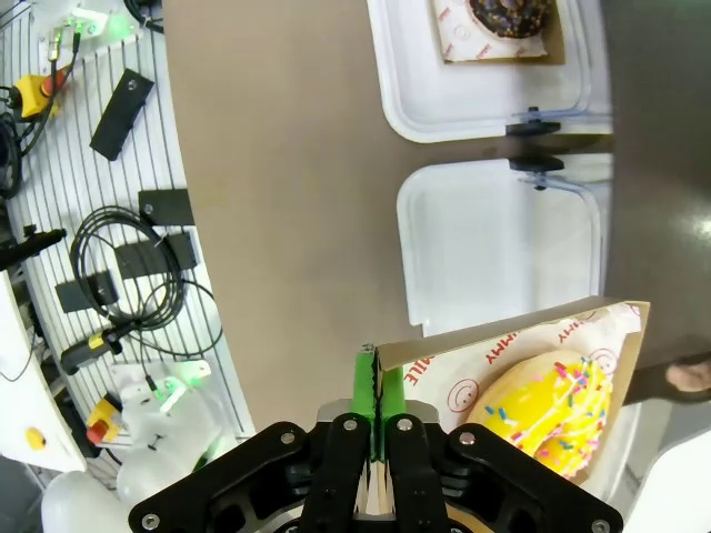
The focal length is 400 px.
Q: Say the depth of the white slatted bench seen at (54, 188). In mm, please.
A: About 582mm from the camera.
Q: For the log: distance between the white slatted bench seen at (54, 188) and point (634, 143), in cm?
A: About 92.3cm.
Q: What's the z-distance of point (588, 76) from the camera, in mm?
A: Maybe 381mm.
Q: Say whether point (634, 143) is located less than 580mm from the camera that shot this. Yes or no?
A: Yes.
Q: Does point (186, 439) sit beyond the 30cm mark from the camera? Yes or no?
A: Yes.
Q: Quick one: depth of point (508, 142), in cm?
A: Point (508, 142) sits about 42.1cm away.
